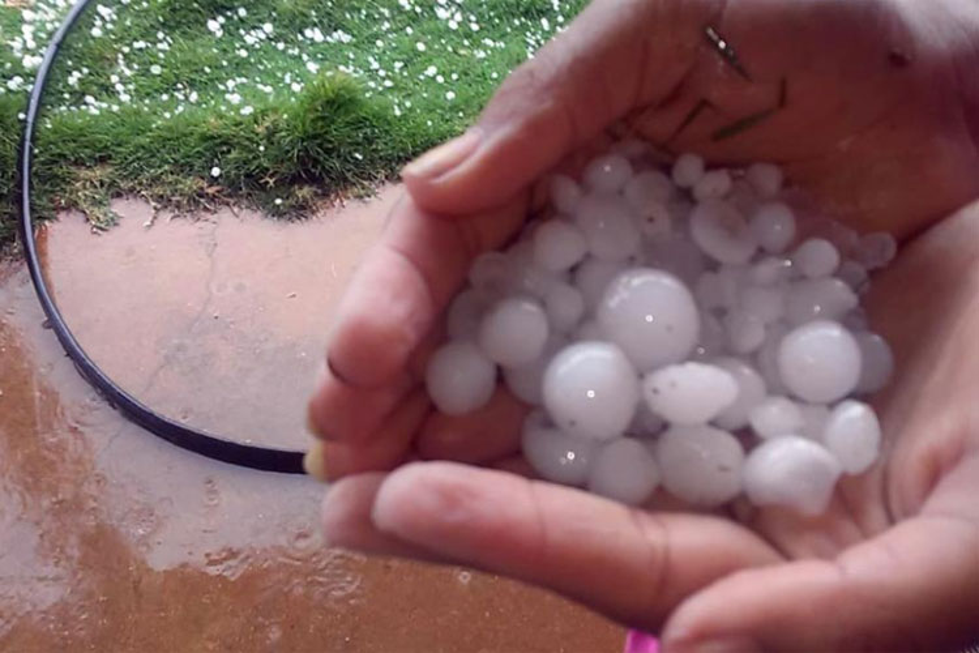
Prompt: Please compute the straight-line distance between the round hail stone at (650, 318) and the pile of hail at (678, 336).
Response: 0.6 cm

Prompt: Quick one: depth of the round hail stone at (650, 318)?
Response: 30.2 cm

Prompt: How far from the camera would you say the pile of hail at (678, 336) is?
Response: 30.3 cm

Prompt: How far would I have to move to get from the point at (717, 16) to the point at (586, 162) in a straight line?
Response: 3.8 cm

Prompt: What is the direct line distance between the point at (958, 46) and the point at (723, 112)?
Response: 5.3 cm

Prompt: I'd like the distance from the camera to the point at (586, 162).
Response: 33.1 cm

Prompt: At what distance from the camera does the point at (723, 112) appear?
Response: 33.4 cm

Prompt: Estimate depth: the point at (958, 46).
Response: 34.5 cm

